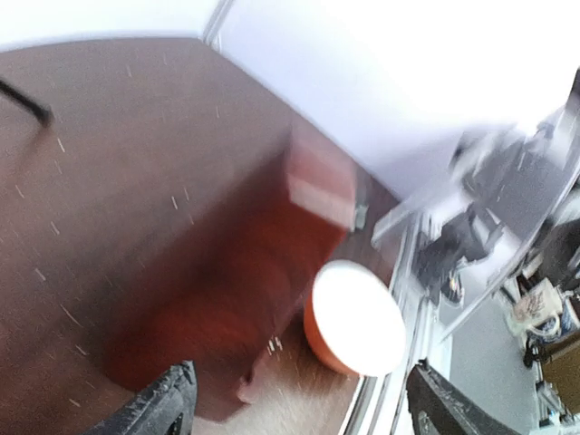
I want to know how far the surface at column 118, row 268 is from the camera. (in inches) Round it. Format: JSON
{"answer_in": 9}
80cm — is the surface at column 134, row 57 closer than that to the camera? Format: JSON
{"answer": true}
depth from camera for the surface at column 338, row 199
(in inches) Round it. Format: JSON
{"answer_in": 4}
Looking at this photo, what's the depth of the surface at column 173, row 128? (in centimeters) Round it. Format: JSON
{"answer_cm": 39}
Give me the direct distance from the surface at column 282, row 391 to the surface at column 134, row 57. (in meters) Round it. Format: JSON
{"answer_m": 0.58}
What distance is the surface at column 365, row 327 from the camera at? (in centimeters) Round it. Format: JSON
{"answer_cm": 32}
